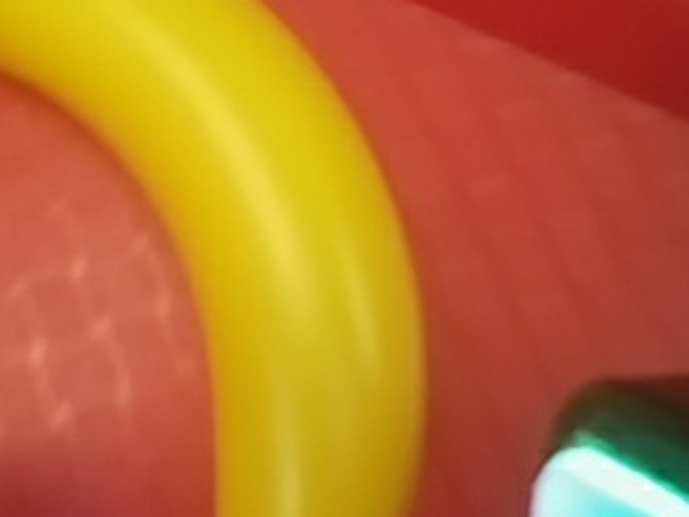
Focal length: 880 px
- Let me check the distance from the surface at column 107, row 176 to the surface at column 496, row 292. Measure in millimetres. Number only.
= 54
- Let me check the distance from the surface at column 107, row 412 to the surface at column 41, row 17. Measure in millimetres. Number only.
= 50
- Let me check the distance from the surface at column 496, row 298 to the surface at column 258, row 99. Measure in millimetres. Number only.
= 44
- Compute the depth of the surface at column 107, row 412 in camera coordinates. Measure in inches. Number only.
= 4.3
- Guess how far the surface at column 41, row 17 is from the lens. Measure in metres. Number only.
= 0.097
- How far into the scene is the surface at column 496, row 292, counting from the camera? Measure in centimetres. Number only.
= 11.9
